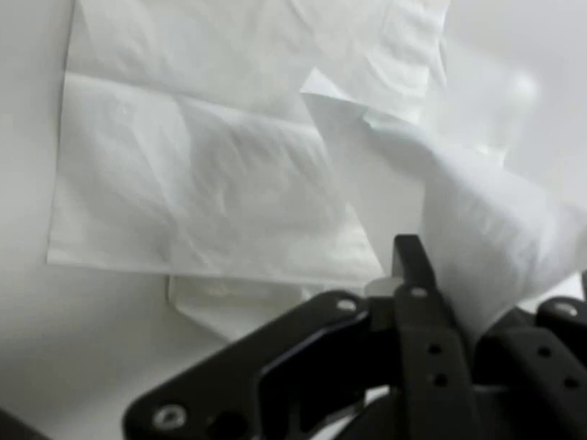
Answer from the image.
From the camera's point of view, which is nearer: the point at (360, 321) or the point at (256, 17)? the point at (360, 321)
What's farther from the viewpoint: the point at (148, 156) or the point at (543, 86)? the point at (543, 86)
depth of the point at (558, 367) 9.1 centimetres
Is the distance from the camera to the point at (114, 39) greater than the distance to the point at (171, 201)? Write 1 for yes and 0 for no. 0
